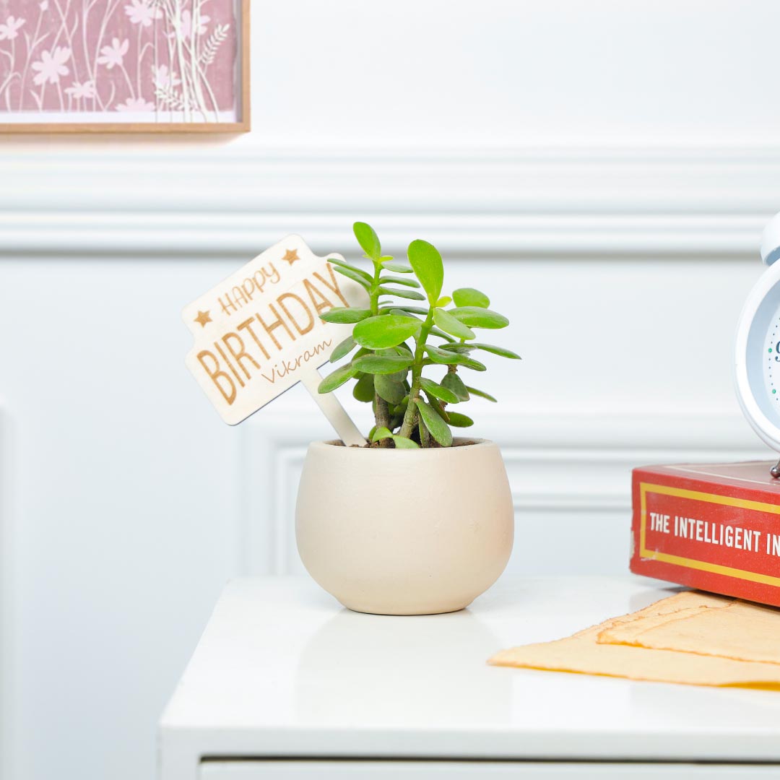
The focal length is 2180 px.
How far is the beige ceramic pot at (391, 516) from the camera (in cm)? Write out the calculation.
Edge pixels: (295, 527), (513, 527)
True size ≈ 8.9 cm
Size in the image = 513 − 295 = 218 px
Distance from the camera = focal length × true size / size in the image = 2180 × 8.9 / 218 = 89.0 cm
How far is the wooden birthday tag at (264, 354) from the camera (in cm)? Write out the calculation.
Edge pixels: (184, 309), (366, 443)
True size ≈ 9.6 cm
Size in the image = √((366 − 184)² + (443 − 309)²) = 226 px
Distance from the camera = focal length × true size / size in the image = 2180 × 9.6 / 226 = 92.6 cm
